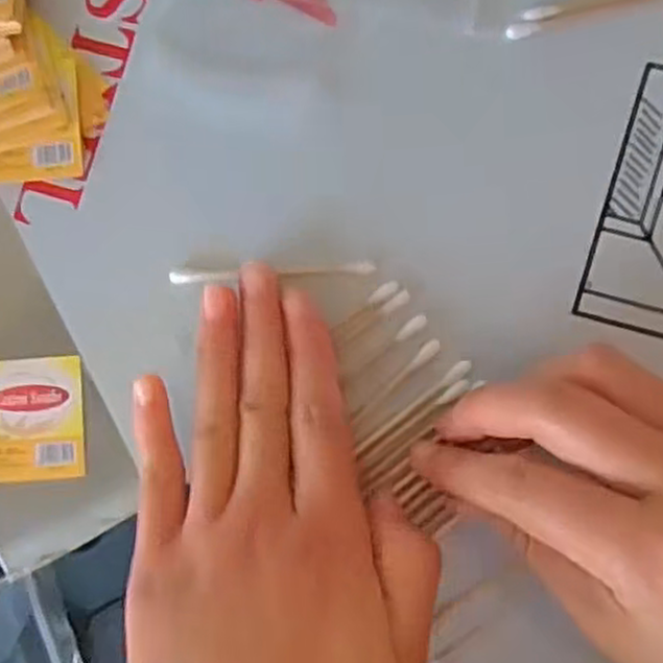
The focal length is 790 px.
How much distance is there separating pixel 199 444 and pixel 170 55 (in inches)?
5.59

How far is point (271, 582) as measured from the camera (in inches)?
9.00

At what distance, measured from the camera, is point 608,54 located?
280mm

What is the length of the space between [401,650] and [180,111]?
0.643 feet

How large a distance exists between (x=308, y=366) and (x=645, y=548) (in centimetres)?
11.4

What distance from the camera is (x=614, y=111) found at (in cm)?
27.9

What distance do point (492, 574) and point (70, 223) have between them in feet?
0.633

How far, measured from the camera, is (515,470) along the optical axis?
0.230m

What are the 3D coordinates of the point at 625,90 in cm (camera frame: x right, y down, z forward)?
(10.2, -8.4, 28.0)

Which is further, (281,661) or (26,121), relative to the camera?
(26,121)

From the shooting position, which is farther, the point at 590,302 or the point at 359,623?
the point at 590,302

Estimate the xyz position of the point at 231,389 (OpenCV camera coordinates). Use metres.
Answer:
(-0.034, 0.020, 0.261)

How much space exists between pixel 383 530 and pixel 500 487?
0.128 feet

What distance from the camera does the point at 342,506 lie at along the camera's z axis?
0.244m

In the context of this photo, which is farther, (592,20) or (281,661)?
(592,20)

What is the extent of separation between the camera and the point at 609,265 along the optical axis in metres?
0.277

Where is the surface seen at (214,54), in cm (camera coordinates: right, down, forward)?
(-4.3, -10.1, 28.5)

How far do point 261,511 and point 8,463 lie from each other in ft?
0.332

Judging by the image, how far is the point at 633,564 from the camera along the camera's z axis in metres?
0.203

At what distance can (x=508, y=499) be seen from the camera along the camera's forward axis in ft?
0.749

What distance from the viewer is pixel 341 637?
221 mm
